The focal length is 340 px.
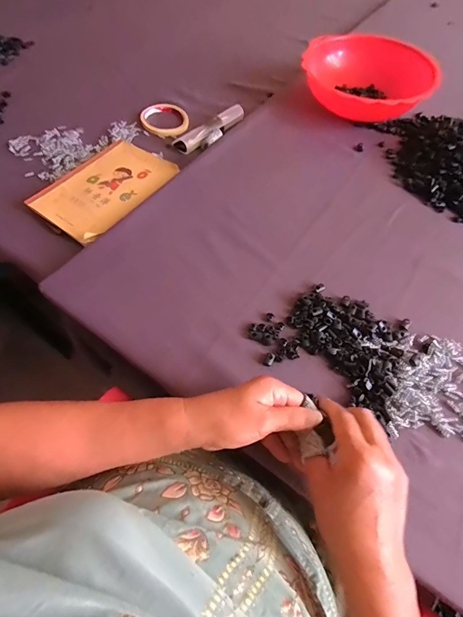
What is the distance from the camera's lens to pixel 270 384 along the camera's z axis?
316mm

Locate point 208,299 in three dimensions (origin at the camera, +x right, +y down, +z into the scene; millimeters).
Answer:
(-31, -12, 450)

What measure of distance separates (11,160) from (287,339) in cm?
59.5

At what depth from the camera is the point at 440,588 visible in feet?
0.98

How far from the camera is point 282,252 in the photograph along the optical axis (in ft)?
1.65

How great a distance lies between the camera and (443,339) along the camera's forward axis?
0.42 meters

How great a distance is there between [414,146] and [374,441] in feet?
1.90

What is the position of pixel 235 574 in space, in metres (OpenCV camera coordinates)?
(0.003, 0.201, 0.254)

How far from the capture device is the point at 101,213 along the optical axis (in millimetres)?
538

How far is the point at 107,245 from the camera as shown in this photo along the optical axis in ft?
1.54

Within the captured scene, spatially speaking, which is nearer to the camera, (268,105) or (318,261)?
(318,261)

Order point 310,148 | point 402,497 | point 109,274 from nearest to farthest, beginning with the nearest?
point 402,497, point 109,274, point 310,148

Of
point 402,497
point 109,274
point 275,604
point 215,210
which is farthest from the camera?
point 215,210

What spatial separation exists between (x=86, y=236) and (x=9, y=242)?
0.774ft

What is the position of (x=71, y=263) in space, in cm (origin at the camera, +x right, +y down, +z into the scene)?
(-21.9, -6.1, 45.8)

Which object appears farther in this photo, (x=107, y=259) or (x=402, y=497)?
(x=107, y=259)

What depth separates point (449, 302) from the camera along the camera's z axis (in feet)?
1.50

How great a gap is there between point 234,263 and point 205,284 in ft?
0.19

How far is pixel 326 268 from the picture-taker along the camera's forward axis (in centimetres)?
48.3

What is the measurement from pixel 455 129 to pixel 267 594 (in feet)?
2.33

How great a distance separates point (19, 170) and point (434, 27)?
110.8 centimetres

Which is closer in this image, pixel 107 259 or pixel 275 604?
pixel 275 604

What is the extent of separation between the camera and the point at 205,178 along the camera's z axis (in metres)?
0.56
